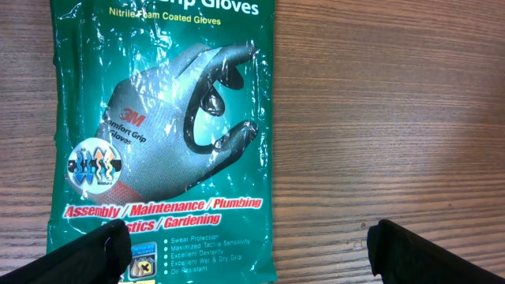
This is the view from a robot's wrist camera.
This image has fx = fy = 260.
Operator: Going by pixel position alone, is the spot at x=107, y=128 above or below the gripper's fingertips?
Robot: Above
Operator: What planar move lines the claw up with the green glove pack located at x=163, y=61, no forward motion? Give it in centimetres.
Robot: Left by 5.3 centimetres and up by 4.8 centimetres
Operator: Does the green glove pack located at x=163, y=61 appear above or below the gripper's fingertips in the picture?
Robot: Above
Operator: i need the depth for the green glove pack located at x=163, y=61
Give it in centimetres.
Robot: 15.3 centimetres
